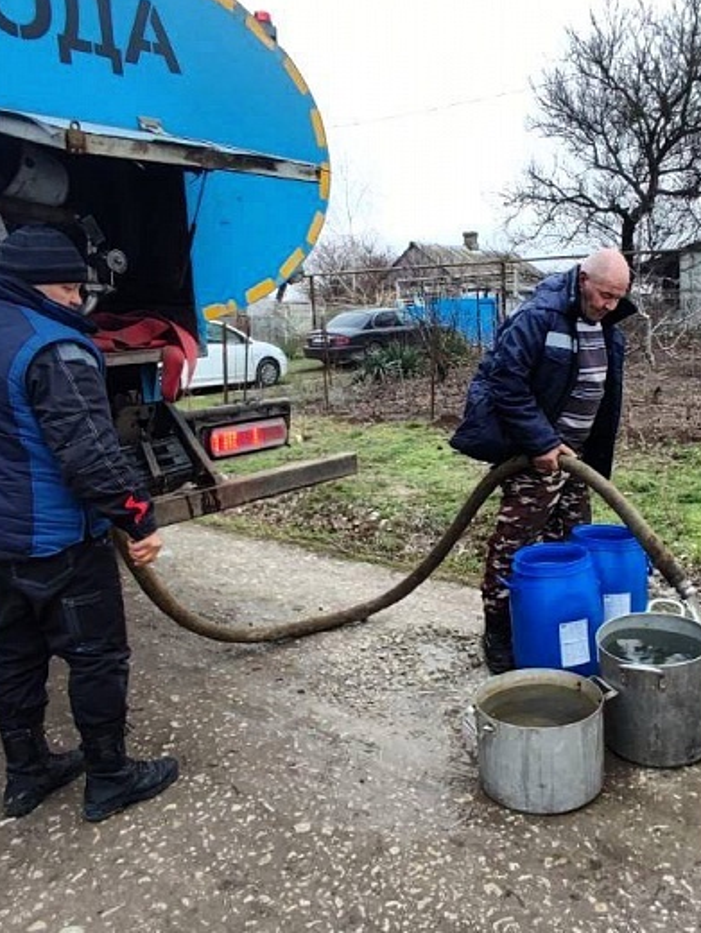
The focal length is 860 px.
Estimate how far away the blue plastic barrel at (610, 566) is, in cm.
329.5
